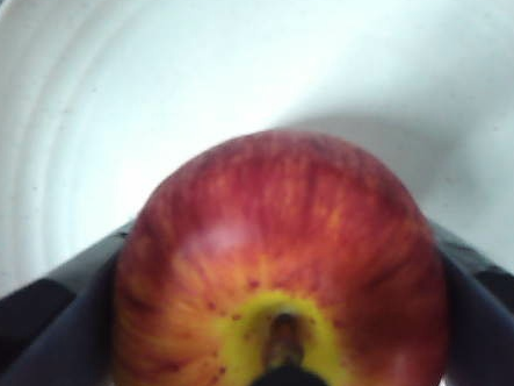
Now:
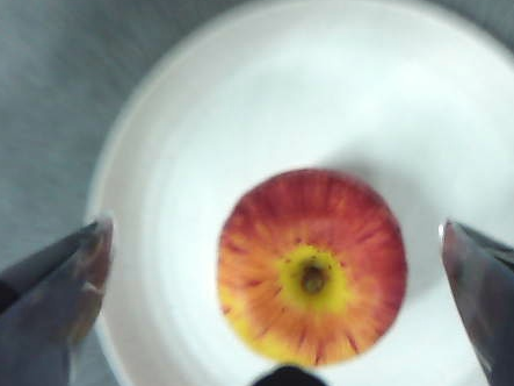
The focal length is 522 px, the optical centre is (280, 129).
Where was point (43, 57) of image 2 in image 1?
out of view
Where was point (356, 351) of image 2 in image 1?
out of view
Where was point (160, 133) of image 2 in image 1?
[44, 72]
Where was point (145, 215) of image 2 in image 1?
[34, 199]
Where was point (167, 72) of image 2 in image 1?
out of view
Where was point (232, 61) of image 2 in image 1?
out of view
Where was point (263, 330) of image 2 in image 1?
out of view
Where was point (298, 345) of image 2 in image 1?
out of view
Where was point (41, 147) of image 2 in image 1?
out of view
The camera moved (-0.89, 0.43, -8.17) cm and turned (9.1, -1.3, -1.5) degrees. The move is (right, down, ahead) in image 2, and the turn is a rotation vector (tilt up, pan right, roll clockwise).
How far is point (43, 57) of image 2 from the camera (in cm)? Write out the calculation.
In image 1: out of view, so can't triangulate
Depth by eye ≈ 26.4 cm
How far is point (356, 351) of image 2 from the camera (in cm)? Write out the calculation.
In image 1: out of view, so can't triangulate
Depth by eye ≈ 16.3 cm
